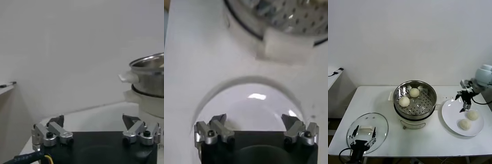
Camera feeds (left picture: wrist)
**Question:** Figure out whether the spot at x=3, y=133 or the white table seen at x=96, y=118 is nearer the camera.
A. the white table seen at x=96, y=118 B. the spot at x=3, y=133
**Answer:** A.

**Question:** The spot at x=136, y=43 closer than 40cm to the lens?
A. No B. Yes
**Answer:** A.

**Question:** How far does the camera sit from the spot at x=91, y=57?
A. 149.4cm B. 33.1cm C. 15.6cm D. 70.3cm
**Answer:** D.

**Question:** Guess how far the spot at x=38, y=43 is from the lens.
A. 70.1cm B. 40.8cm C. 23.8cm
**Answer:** A.

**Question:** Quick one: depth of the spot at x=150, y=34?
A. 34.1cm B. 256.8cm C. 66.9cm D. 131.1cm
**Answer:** C.

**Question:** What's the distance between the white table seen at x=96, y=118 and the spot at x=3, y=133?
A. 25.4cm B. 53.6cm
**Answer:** B.

